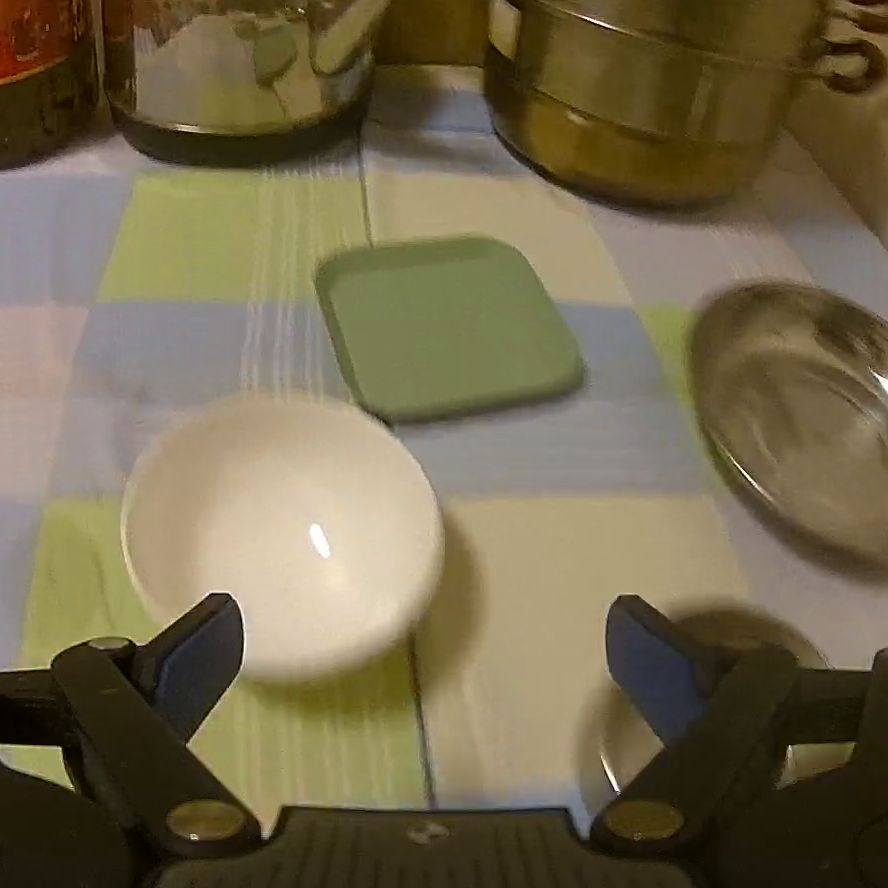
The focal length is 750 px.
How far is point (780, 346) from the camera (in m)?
0.439
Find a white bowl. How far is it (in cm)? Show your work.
Location: (292, 507)
Endpoints: (122, 538), (442, 538)
Size in pixels = 442 − 122 = 320 px
Physical size ≈ 12.4 cm
Distance from the camera = focal length × physical size ÷ size in pixels = 750 × 12.4 ÷ 320 = 29.1 cm
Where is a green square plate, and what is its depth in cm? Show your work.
Location: (436, 326)
Endpoints: (334, 347), (553, 305)
Size in pixels = √((553 − 334)² + (347 − 305)²) = 223 px
Physical size ≈ 13.6 cm
Distance from the camera = focal length × physical size ÷ size in pixels = 750 × 13.6 ÷ 223 = 45.7 cm
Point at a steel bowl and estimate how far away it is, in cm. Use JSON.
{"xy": [842, 435], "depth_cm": 40.8}
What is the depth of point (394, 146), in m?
0.570
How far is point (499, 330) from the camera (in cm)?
43.7
